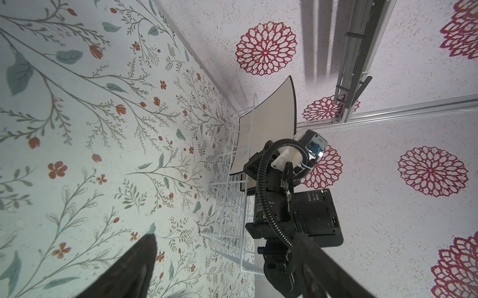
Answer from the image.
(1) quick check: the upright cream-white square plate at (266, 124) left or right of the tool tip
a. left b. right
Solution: b
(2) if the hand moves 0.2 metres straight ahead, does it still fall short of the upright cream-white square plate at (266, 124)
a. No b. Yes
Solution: b
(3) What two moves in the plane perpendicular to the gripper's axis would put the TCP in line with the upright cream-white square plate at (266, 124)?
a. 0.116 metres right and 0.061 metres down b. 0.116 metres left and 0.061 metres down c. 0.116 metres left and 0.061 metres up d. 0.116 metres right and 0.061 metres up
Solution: a
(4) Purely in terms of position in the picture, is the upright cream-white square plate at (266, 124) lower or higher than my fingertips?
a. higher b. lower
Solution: a
